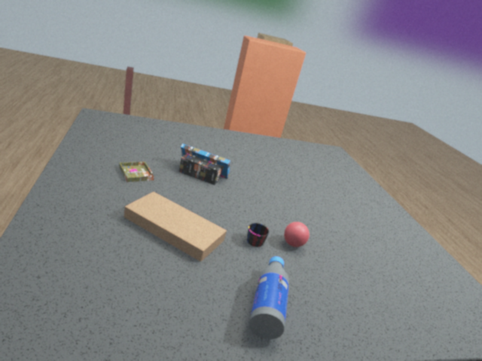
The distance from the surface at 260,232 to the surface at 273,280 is 20.6 cm.
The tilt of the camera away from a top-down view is 63°.
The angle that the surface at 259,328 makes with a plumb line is 0°.
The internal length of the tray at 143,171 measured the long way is 8.0 cm.
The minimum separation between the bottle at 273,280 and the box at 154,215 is 11.8 cm.
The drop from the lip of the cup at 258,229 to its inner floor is 3.5 cm.
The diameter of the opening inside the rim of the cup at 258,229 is 4.7 cm.
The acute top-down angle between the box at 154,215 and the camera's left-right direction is 29°.
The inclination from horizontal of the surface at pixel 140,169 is 1°.
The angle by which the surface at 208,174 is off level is 90°.
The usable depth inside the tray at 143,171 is 1.1 cm.
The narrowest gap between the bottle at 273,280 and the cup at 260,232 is 7.0 cm.
